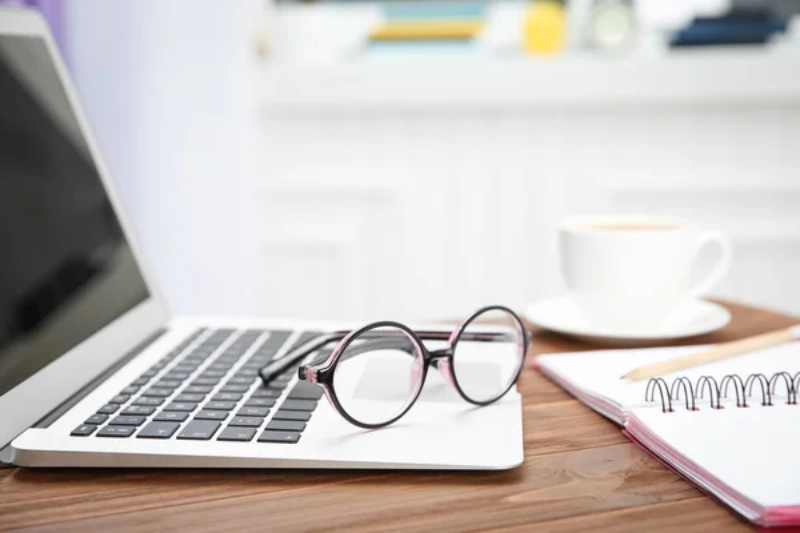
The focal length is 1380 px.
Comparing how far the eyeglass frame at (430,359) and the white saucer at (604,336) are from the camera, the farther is the white saucer.
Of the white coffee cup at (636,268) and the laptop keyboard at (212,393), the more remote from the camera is the white coffee cup.
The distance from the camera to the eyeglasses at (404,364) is 76.5 centimeters.
